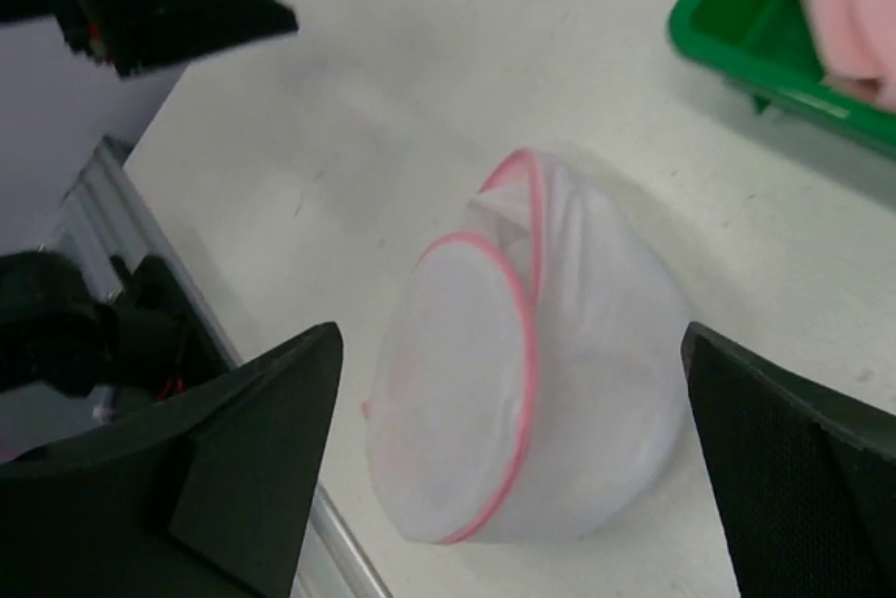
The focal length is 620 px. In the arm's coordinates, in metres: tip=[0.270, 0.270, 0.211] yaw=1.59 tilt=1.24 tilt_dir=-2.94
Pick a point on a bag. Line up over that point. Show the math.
Bag: at (526, 406)
Going straight down, the gripper lands at: (693, 384)
Offset right in the image ≈ -0.053 m
Offset up in the image ≈ -0.013 m
Image right, in the arm's axes = (cos(yaw), sin(yaw)) = (cos(1.59), sin(1.59)) = (-0.019, 1.000)
Image up, in the arm's axes = (-sin(yaw), cos(yaw)) = (-1.000, -0.019)
Move = offset right × image right + offset up × image up = -0.053 × (-0.019, 1.000) + (-0.013) × (-1.000, -0.019) = (0.014, -0.053) m
Target = tip + move = (0.270, 0.270) + (0.014, -0.053) = (0.284, 0.217) m
Length of the move = √(0.014² + (-0.053)²) = 0.055 m
Lined up to begin with (within 0.02 m)? 0.055 ≥ 0.02, so no
